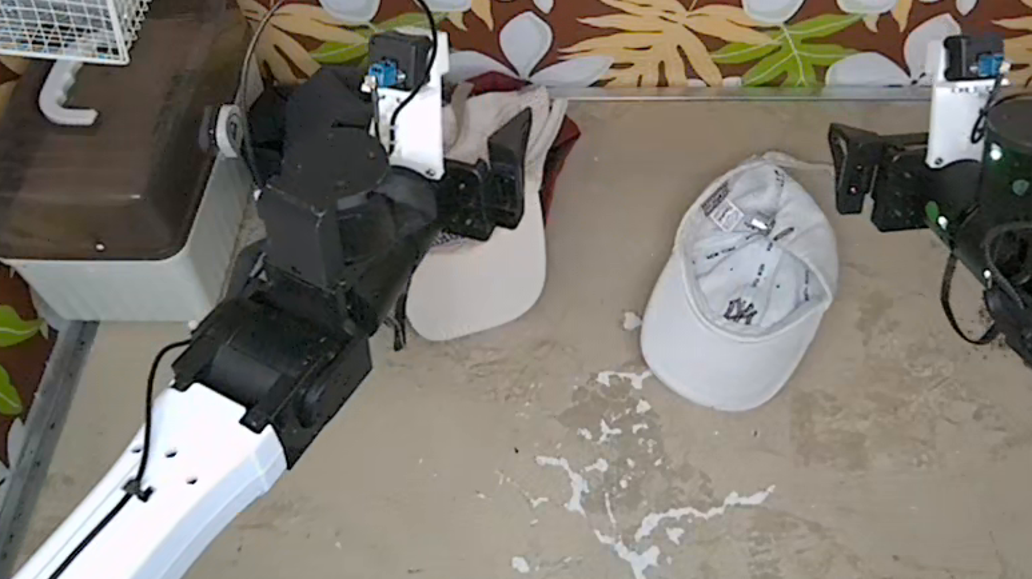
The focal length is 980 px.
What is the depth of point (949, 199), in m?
0.66
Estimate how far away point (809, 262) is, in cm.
99.7
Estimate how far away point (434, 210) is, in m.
0.62
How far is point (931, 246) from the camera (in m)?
1.09
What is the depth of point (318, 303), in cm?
53.5
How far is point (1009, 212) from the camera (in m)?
0.59
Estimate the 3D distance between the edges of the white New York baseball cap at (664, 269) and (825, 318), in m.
0.17
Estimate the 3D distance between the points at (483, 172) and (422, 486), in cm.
43.3
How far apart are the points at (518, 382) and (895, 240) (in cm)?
45.7
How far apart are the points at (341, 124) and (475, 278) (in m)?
0.40
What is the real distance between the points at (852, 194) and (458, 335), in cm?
45.7
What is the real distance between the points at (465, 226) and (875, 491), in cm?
51.8
